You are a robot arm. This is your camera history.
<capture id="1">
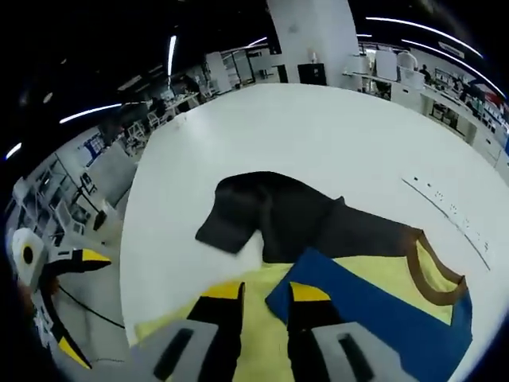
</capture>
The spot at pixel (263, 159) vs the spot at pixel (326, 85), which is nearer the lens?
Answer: The spot at pixel (263, 159)
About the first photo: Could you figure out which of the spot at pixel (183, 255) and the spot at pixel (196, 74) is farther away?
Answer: The spot at pixel (196, 74)
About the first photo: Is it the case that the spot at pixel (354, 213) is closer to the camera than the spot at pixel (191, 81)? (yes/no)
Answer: Yes
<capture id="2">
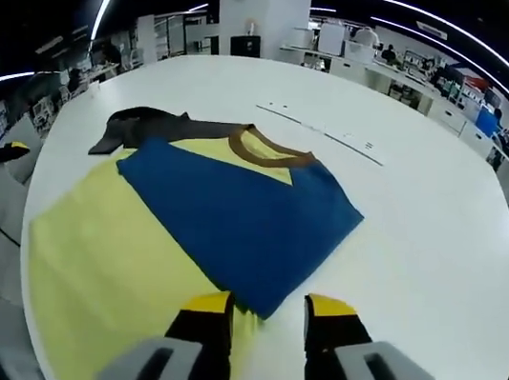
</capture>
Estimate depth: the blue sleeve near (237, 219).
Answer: Approximately 0.19 m
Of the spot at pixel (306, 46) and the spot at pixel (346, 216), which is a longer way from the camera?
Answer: The spot at pixel (306, 46)
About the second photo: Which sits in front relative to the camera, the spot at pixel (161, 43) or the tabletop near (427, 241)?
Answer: The tabletop near (427, 241)
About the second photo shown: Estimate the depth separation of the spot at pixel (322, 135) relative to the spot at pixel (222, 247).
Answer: Approximately 0.16 m
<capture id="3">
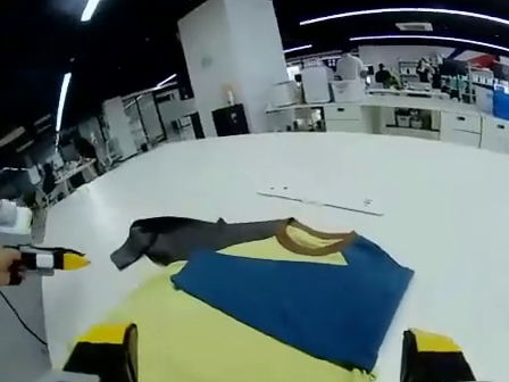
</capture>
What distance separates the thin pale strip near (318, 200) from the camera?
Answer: Approximately 0.48 m
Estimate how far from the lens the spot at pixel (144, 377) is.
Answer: Approximately 0.19 m
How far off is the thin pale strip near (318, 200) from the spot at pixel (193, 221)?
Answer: Approximately 0.27 m
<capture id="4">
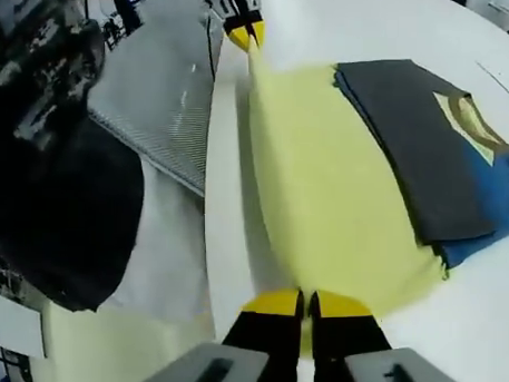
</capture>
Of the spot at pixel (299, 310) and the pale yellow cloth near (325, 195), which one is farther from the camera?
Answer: The pale yellow cloth near (325, 195)
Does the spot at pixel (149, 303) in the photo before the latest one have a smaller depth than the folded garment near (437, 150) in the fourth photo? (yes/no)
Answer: No
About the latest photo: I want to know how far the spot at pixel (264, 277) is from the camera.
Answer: Approximately 0.19 m
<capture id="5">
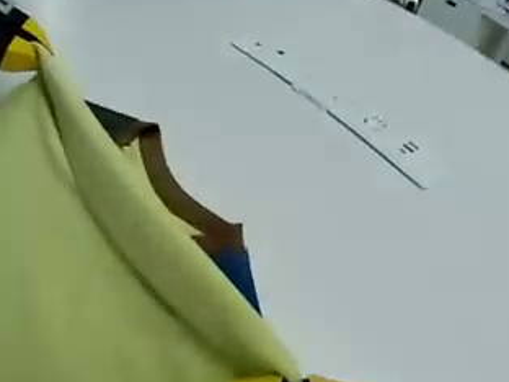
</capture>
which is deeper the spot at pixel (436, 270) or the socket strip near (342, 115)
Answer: The socket strip near (342, 115)
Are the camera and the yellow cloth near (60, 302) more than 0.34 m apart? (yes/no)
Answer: No
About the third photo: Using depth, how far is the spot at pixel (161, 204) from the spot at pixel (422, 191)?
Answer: Approximately 0.67 m
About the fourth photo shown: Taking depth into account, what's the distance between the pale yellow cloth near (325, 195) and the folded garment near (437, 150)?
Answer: Approximately 0.14 m
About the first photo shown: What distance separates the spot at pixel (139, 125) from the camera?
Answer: Approximately 3.79 m
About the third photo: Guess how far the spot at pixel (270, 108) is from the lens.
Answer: Approximately 2.71 m
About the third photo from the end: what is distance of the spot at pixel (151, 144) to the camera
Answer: Approximately 5.78 m
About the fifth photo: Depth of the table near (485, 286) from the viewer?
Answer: Approximately 0.20 m
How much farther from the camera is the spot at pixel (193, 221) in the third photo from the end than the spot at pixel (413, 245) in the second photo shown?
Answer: 0.34 m
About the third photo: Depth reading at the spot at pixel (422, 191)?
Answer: Approximately 0.42 m
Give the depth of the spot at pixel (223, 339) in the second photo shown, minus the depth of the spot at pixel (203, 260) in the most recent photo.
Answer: -0.09 m
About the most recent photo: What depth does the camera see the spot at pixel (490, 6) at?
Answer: Approximately 1.57 m
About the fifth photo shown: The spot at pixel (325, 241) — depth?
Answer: Approximately 0.21 m
